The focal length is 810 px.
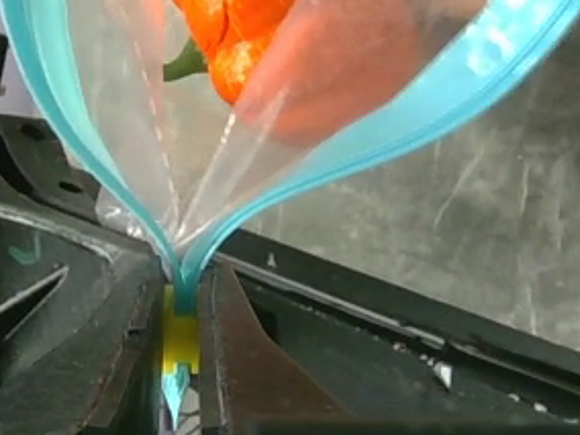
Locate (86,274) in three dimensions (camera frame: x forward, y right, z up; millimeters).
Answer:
(174, -45, -13)

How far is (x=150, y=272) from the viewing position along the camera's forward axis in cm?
13.5

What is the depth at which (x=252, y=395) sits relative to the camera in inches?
3.38

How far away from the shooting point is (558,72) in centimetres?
27.7

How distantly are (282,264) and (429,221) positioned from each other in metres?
0.11

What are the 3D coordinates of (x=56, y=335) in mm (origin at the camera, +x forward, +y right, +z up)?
(184, -55, -28)

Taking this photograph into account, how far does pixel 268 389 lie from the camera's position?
0.09 metres

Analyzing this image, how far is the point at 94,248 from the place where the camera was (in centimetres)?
17.0

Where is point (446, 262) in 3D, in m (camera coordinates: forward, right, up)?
(0.330, 0.062, -0.018)

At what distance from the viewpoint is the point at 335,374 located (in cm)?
39.4

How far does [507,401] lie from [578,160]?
0.10 m

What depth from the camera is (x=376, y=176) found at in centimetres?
35.4

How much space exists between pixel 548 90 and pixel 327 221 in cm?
13.5

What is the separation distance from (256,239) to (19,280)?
246 mm

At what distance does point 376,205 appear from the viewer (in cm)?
35.7

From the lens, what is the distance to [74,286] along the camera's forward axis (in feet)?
0.58

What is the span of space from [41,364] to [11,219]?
0.10 m
